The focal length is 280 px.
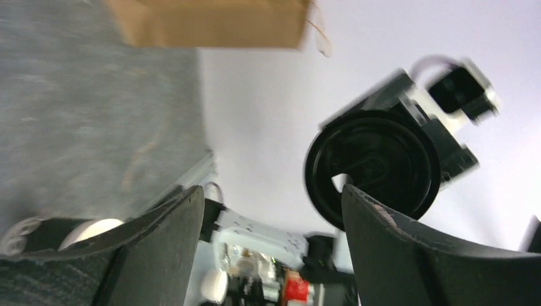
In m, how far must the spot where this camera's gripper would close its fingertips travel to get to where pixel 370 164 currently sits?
0.086

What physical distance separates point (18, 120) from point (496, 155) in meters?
0.973

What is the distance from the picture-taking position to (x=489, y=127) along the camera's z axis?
0.697 m

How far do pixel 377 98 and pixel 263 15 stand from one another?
25.9 cm

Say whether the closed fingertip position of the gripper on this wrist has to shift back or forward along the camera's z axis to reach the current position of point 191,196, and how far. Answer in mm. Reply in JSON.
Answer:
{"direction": "back", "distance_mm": 25}

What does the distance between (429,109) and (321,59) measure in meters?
0.488

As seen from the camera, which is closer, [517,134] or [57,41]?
[57,41]

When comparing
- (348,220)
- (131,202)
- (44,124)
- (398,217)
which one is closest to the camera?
(398,217)

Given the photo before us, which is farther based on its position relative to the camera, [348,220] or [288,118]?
[288,118]

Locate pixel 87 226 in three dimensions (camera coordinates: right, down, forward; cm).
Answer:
(-21.3, 8.2, 30.9)

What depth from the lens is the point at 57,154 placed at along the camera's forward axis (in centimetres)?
37.7

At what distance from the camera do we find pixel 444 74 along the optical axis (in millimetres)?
272

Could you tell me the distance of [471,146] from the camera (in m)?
0.723

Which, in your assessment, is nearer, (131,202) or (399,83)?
(399,83)

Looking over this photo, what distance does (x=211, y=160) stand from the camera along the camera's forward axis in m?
0.874

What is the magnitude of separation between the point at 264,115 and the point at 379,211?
0.723m

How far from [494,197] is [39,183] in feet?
3.312

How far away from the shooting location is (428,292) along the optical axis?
64 mm

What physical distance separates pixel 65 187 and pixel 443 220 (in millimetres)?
924

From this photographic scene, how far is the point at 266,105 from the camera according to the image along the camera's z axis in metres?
0.796

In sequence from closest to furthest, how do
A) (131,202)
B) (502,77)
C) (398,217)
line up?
(398,217) → (131,202) → (502,77)

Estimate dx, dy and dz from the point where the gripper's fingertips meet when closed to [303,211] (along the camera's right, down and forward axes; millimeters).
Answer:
(97, 169, 754)

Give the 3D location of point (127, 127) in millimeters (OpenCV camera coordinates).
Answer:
(-269, -49, 499)

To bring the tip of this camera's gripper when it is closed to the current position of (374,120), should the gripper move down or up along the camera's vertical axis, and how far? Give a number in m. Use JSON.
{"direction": "up", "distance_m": 0.042}

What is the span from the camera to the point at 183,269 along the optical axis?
4.43 inches

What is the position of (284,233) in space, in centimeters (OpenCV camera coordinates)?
(2.0, 17.2, 60.0)

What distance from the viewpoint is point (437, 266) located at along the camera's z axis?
0.060 meters
